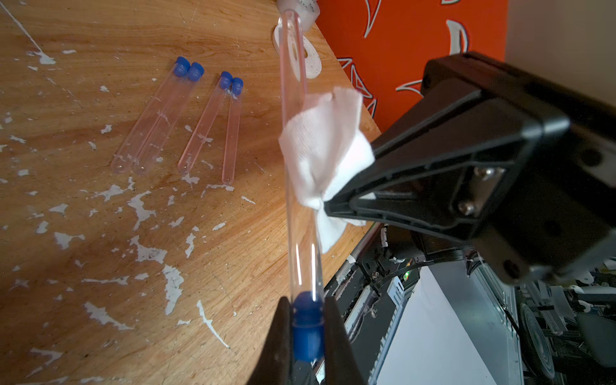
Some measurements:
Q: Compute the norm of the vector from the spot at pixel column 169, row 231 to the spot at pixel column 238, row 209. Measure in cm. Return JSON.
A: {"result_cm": 7.3}
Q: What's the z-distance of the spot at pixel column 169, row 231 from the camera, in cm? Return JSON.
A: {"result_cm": 20.9}
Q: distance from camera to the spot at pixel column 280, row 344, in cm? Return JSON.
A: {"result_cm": 6.9}
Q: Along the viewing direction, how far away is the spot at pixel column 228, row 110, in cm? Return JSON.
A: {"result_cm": 30.5}
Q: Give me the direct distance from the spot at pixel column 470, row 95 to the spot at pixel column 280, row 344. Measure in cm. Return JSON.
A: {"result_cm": 12.0}
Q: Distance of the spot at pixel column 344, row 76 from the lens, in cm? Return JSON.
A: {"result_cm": 58.1}
